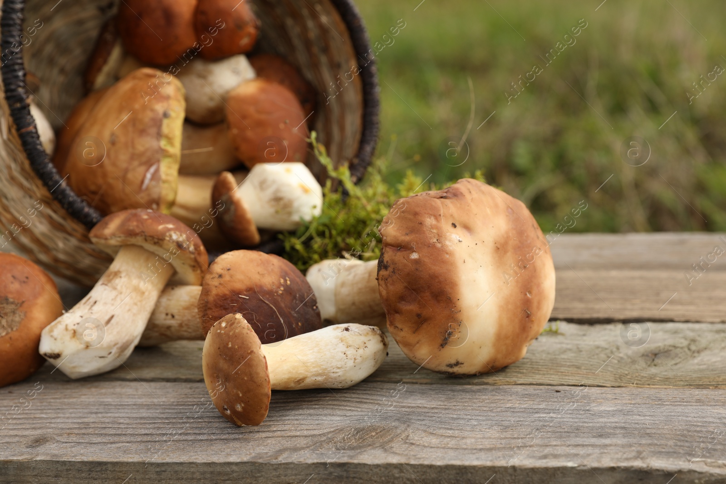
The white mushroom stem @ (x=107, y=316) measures 1.4 inches across.
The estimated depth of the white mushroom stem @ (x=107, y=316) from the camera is 16.7 inches.
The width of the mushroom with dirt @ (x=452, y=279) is 3.4 inches.
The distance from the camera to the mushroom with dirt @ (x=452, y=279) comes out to 14.9 inches.
